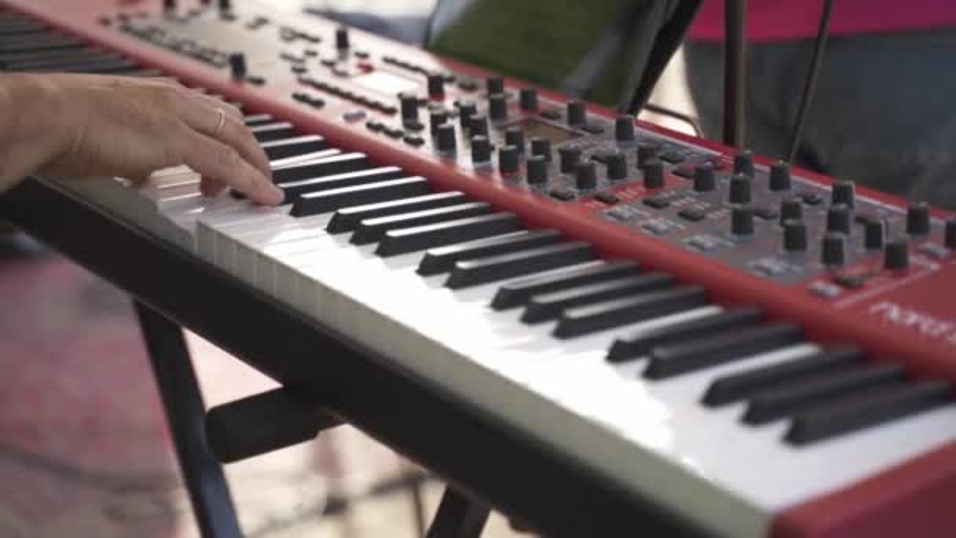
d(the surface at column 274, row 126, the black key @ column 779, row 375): 54.7 cm
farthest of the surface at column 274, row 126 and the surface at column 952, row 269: the surface at column 274, row 126
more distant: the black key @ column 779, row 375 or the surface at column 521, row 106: the surface at column 521, row 106
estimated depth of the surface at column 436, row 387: 107.4 cm
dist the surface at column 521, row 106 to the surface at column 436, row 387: 41.7 cm
